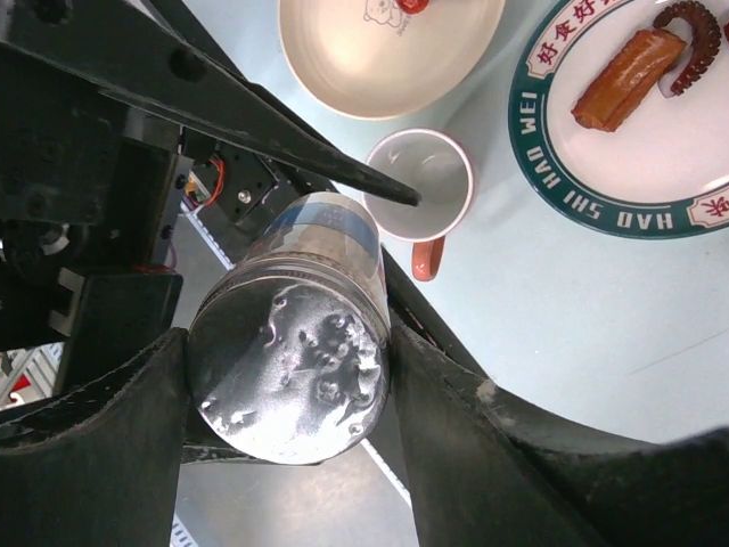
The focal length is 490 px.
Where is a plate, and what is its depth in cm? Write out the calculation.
Location: (378, 59)
Edges: (287, 59), (477, 59)
Size in pixels = 477 - 287 = 190 px
Real size: about 17.0 cm
Distance from the camera = focal length * real size / size in pixels = 490 * 17.0 / 190 = 43.8 cm
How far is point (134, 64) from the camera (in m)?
0.116
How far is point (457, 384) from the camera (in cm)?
9.4
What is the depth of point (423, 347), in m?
0.119
